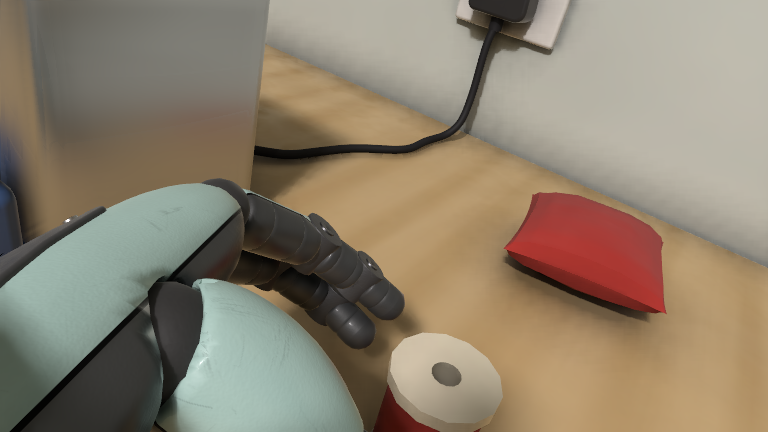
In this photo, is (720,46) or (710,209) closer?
(720,46)

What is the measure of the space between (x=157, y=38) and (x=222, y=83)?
36 millimetres

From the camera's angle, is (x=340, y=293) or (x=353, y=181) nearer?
(x=340, y=293)

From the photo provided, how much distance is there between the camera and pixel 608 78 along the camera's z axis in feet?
1.268

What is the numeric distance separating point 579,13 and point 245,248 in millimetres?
347

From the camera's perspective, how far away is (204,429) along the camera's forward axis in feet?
0.237

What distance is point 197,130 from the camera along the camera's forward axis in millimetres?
217

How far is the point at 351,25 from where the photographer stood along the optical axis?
19.66 inches

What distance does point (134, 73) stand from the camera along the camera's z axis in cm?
18.3

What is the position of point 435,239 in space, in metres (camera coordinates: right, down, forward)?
(0.029, 0.013, 0.296)

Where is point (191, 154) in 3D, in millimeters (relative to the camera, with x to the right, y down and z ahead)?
(-81, -26, 220)

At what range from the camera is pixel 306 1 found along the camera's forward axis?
521mm

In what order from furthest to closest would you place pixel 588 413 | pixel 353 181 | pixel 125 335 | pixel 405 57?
pixel 405 57 → pixel 353 181 → pixel 588 413 → pixel 125 335

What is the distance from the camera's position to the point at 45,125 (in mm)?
167

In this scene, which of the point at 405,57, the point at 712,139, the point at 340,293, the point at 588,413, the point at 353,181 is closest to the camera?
the point at 340,293

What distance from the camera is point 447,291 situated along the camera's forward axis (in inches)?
10.10

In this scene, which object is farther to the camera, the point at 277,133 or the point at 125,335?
the point at 277,133

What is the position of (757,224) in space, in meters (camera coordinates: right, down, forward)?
(0.257, 0.006, 0.361)

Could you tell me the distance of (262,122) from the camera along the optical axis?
38.2cm

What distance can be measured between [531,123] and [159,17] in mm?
318

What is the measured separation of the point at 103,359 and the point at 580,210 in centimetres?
26.0

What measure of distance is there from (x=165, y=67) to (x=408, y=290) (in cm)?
14.1

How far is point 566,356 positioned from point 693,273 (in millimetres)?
150
